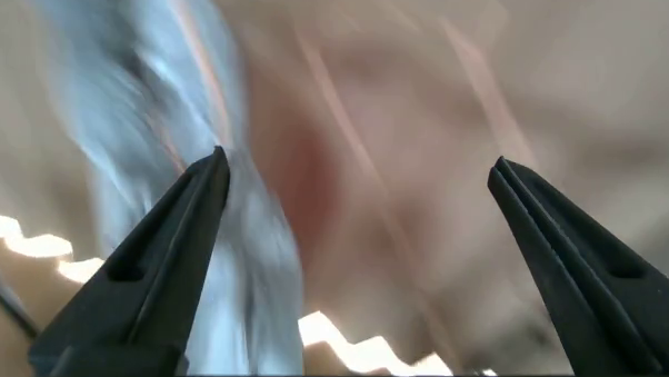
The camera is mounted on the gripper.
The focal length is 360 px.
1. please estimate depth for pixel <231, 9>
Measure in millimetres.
Pixel <231, 9> sits about 453 millimetres away.
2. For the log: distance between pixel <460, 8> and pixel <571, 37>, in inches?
roughly 5.6 inches
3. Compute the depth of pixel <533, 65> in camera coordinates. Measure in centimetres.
The depth is 46.0 centimetres.
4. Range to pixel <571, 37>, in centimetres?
43.3 centimetres or so.
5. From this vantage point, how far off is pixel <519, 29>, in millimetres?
The camera is 431 millimetres from pixel <519, 29>.
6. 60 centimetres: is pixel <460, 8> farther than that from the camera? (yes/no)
No.
